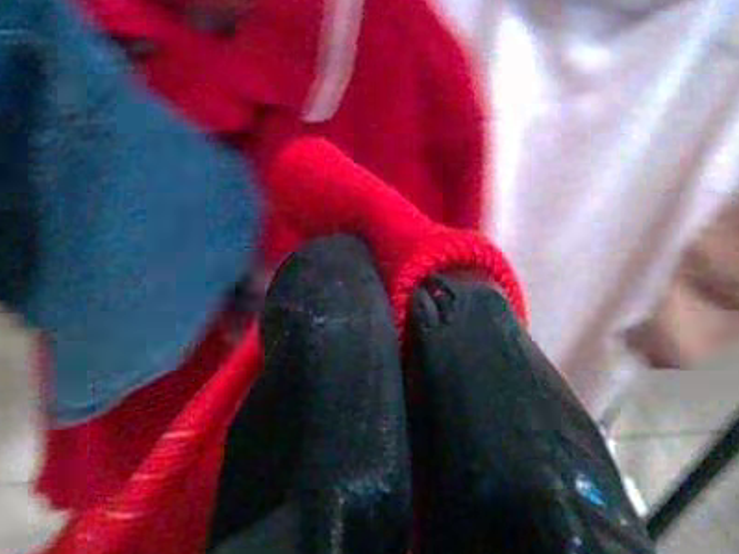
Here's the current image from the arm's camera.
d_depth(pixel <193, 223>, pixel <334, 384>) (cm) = 29
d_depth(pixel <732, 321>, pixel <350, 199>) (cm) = 35
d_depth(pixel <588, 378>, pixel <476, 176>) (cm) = 13
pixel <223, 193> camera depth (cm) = 36
